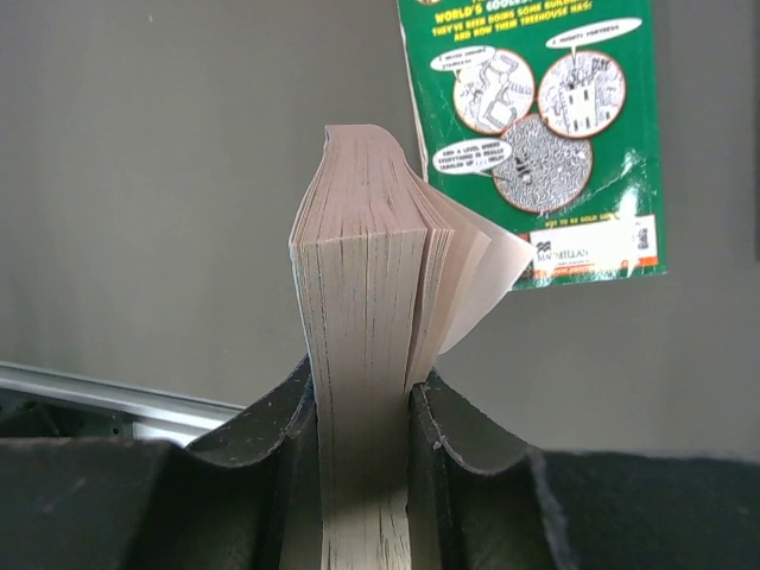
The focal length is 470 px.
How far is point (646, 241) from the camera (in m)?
0.26
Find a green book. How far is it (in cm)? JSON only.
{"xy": [534, 94], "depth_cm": 25.9}
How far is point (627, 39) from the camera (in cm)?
24.4
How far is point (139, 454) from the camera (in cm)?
3.4
